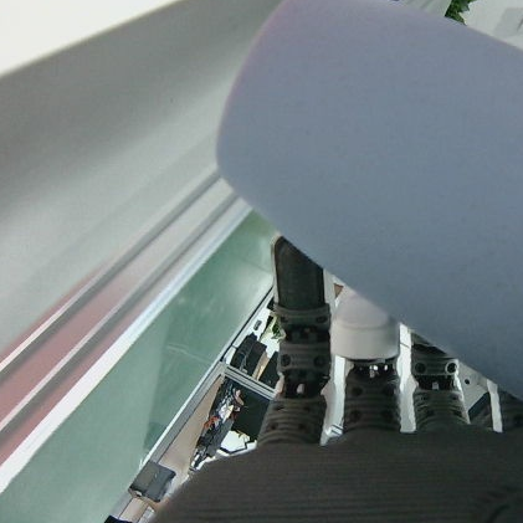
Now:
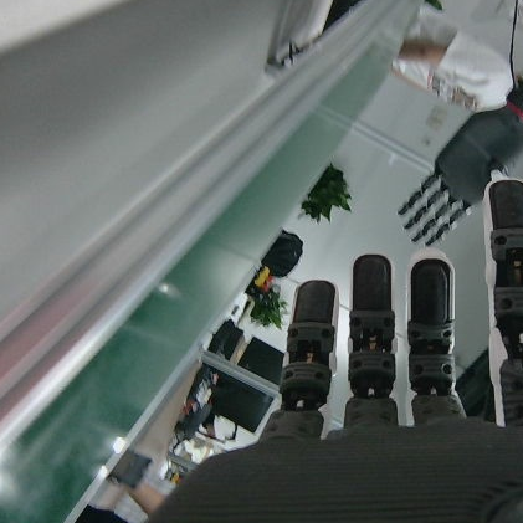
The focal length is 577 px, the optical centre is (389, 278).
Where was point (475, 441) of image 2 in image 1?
on the gripper
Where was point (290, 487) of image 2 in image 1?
on the gripper
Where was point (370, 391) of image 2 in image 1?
moved
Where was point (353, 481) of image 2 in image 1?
on the gripper
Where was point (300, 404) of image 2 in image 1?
on the gripper
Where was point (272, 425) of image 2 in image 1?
on the gripper
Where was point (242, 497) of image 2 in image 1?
on the gripper
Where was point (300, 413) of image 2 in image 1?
on the gripper
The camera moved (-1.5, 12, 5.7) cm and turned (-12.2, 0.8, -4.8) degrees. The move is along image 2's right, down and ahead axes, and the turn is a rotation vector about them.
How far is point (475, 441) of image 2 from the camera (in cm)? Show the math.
In image 1: it moves with the camera, so can't triangulate
Estimated depth ≈ 9.2 cm
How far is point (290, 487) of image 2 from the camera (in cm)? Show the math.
In image 1: it moves with the camera, so can't triangulate
Estimated depth ≈ 8.2 cm
